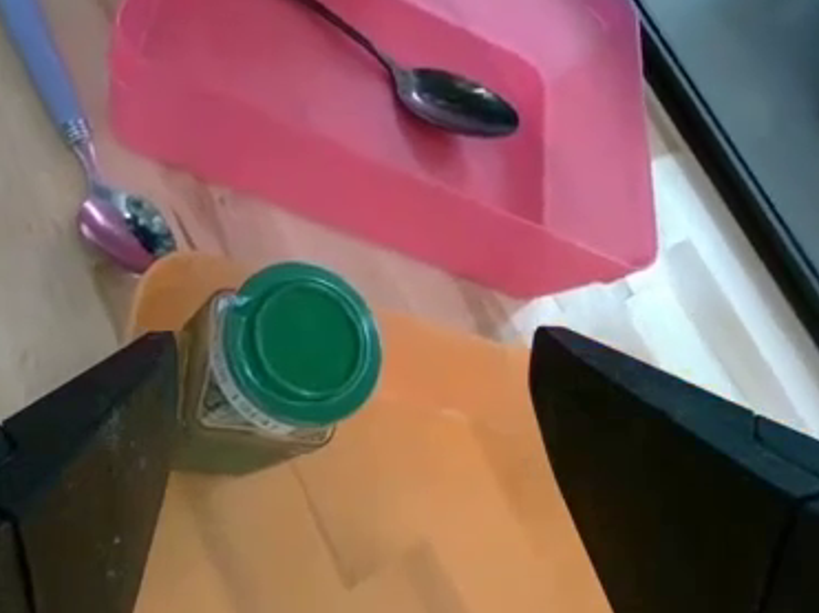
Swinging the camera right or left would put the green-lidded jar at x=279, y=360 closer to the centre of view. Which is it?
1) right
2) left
2) left
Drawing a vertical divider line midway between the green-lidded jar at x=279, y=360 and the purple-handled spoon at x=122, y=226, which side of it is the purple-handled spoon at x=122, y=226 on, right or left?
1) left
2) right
1) left
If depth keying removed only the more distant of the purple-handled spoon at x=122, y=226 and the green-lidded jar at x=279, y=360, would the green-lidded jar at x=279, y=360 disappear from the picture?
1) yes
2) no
2) no
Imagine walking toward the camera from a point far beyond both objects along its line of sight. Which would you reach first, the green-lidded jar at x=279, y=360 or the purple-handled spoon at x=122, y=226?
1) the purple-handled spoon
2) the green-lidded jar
1) the purple-handled spoon
